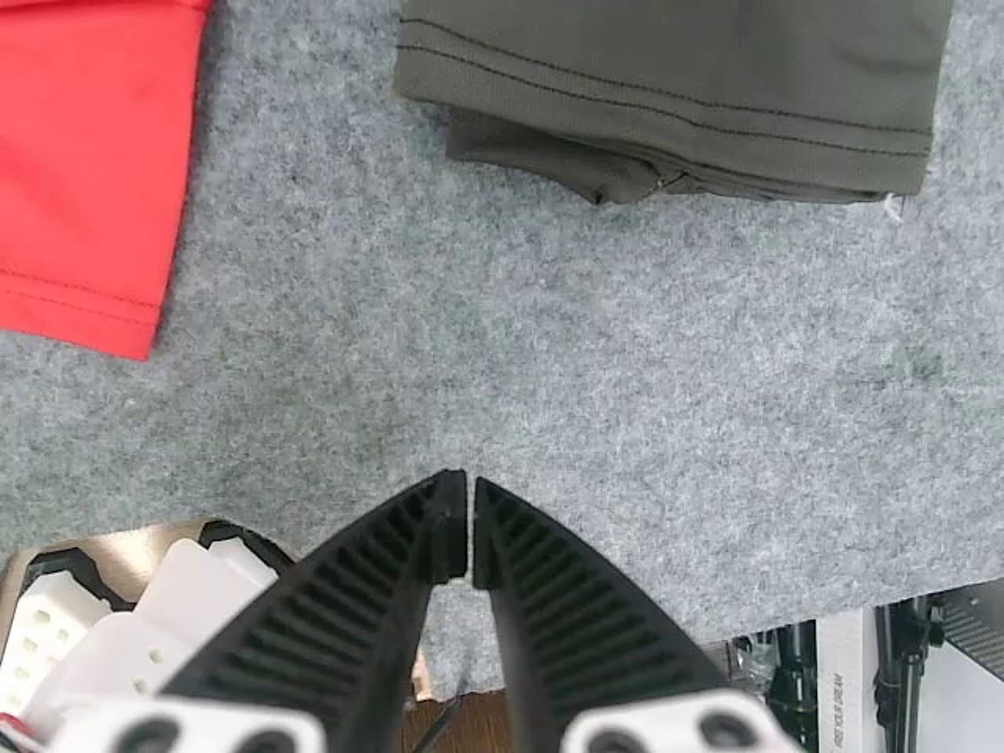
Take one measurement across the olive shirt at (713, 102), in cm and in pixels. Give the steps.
Physical size ≈ 14.2 cm
Endpoints: (432, 102), (934, 102)
Size in pixels = 934 - 432 = 502 px
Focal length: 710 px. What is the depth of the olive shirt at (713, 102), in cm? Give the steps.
Depth = focal length × physical size / size in pixels = 710 × 14.2 / 502 = 20.1 cm
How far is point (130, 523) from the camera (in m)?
0.23
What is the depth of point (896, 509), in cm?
28.7
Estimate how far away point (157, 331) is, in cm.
22.2
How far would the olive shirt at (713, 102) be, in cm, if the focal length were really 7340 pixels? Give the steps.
Depth = focal length × physical size / size in pixels = 7340 × 14.2 / 502 = 207.6 cm
